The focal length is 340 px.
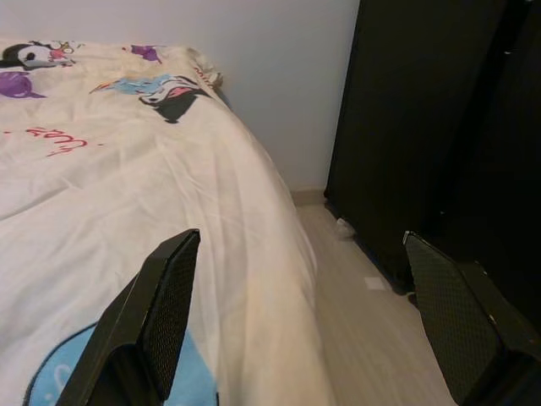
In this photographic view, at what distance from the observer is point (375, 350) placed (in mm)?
779

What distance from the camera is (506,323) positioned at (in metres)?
0.07

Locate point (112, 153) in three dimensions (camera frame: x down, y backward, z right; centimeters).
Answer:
(-4.2, -33.9, -15.7)

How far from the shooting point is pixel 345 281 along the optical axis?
930mm

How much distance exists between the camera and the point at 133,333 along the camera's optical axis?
0.220 feet

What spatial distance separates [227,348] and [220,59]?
853 millimetres

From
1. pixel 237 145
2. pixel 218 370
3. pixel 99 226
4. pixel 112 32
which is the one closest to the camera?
pixel 218 370

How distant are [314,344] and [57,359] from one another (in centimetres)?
14.3

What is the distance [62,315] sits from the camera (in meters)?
0.18

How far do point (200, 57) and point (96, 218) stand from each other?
72.9cm

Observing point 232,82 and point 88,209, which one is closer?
point 88,209

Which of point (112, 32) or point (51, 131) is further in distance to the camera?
point (112, 32)

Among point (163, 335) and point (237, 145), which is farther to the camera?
point (237, 145)

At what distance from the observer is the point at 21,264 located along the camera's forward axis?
200mm

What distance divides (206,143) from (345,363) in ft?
2.01

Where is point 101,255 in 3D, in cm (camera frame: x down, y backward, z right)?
(3.8, -21.4, -10.6)

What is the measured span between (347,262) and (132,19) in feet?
2.80

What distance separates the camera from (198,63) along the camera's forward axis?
0.85 meters

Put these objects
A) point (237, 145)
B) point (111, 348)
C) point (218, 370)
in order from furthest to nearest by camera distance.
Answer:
point (237, 145) → point (218, 370) → point (111, 348)

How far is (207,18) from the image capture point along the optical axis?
2.841 ft

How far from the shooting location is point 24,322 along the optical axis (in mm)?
176

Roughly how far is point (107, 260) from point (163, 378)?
158 mm

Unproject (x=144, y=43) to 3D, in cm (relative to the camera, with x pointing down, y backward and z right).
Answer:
(-38.3, -85.9, -31.6)
